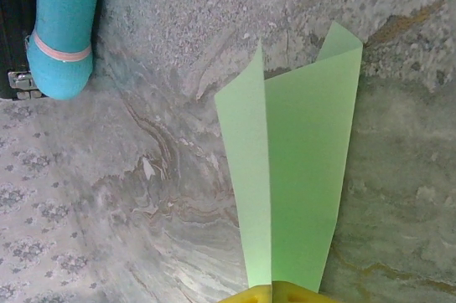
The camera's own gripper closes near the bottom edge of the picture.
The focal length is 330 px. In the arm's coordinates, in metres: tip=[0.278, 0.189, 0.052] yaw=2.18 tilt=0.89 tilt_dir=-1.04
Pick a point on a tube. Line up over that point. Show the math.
Tube: pixel (63, 25)
Where the gripper would land: (354, 250)
Error right in the image ≈ -0.219 m
Error up in the image ≈ 0.083 m
Image right, in the arm's axes = (cos(yaw), sin(yaw)) = (cos(2.18), sin(2.18)) = (-0.572, 0.820)
Image up, in the arm's axes = (-sin(yaw), cos(yaw)) = (-0.820, -0.572)
Move = error right × image right + error up × image up = -0.219 × (-0.572, 0.820) + 0.083 × (-0.820, -0.572) = (0.057, -0.227) m
Goal = tip + move = (0.278, 0.189) + (0.057, -0.227) = (0.335, -0.038) m
Length of the move = √(0.057² + (-0.227)²) = 0.234 m
Lined up before the move (within 0.02 m)? 0.234 ≥ 0.02, so no
